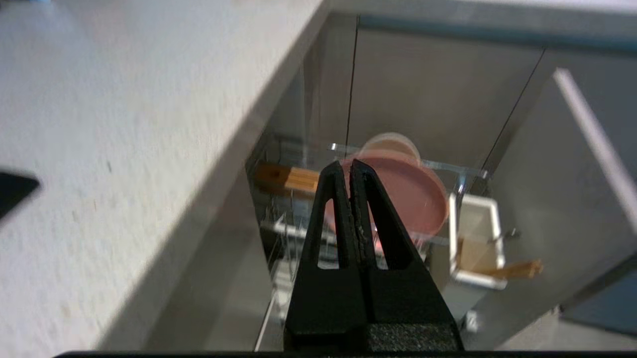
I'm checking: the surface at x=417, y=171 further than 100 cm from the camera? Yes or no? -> no
